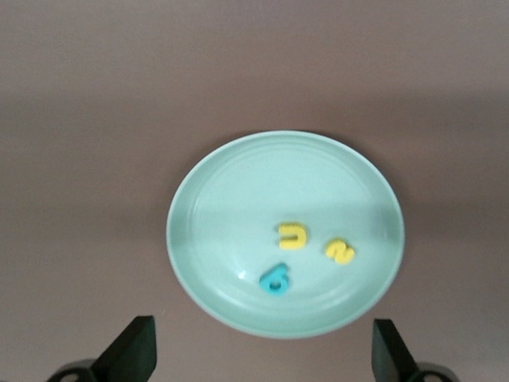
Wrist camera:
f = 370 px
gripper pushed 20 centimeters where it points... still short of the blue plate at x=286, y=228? Nope.
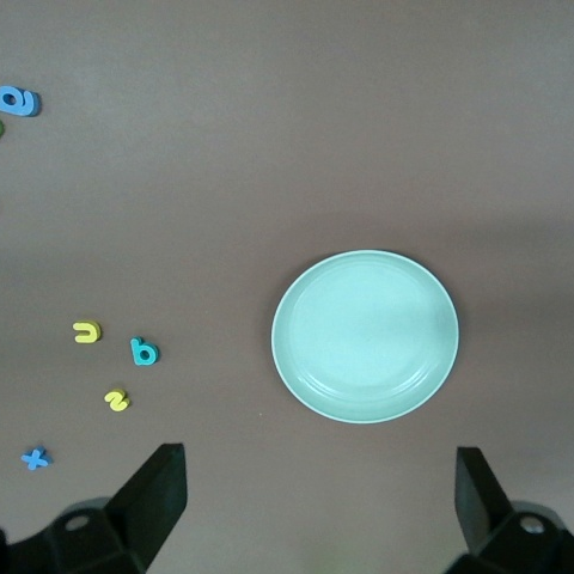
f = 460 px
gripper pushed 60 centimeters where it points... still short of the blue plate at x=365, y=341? Nope.
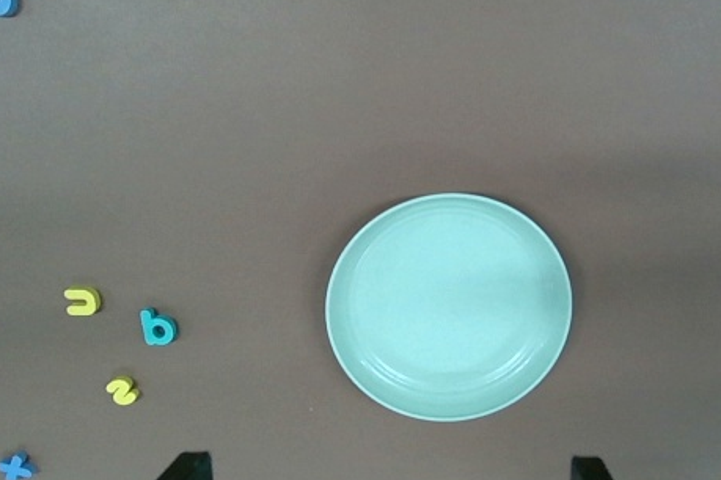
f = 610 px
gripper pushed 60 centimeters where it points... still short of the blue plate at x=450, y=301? Nope.
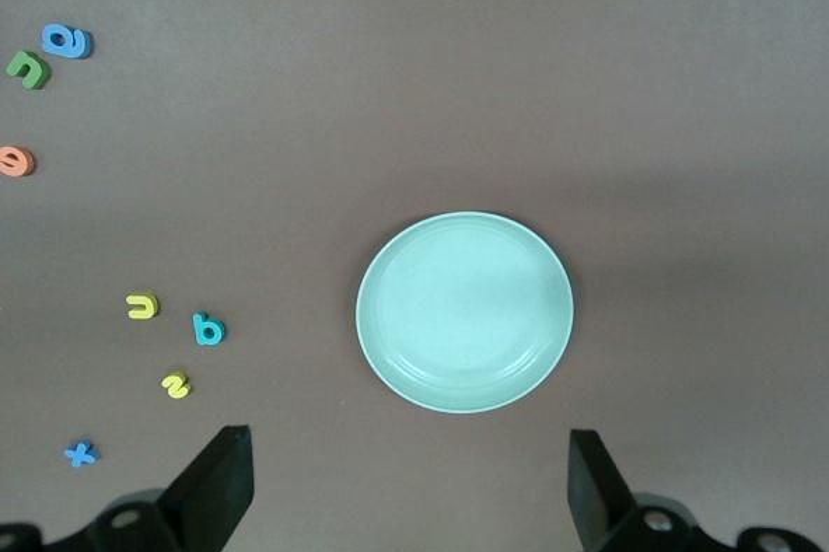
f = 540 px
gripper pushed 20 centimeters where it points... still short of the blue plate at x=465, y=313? Yep.
